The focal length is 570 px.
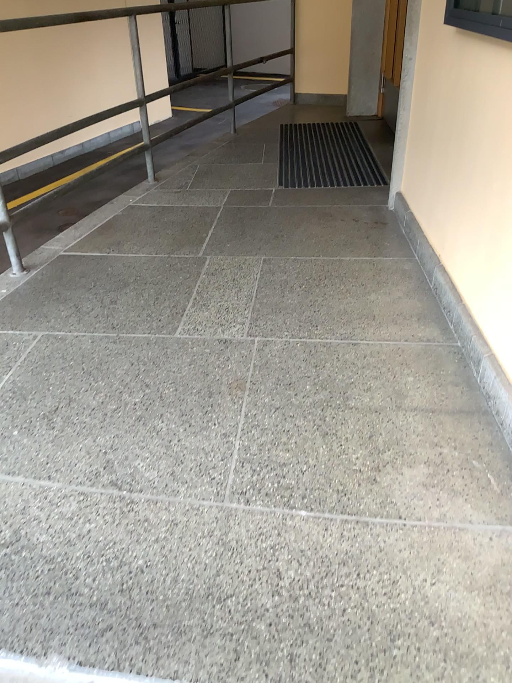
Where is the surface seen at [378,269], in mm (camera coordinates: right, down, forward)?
(519, -271, 2379)

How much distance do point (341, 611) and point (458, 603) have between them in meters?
0.23

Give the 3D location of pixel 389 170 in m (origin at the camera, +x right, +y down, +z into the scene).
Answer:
(0.84, -1.02, 3.54)

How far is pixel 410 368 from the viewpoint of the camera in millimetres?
1752

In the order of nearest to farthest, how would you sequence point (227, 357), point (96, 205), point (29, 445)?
1. point (29, 445)
2. point (227, 357)
3. point (96, 205)

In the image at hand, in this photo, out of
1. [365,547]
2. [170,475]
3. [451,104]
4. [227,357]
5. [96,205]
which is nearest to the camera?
[365,547]

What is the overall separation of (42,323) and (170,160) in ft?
7.28

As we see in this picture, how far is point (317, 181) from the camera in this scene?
3.45 metres

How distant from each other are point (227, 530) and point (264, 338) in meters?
0.80

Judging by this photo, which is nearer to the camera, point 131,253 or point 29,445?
point 29,445

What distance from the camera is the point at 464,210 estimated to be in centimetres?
190

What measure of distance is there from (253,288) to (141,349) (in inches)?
22.4

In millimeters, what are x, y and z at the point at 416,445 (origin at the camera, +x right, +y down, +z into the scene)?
(415, 287, 1463)

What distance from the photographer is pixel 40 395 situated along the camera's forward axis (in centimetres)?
170

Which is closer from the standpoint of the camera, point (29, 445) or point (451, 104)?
point (29, 445)

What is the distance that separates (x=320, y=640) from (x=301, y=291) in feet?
4.57

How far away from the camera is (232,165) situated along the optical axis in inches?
150

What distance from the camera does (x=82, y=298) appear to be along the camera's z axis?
2.22 meters

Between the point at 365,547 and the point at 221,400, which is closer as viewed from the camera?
the point at 365,547

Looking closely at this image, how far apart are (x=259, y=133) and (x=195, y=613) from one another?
4.12 m

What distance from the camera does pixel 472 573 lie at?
1.14 meters

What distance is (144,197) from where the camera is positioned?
3.29 metres

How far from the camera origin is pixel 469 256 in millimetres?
1859
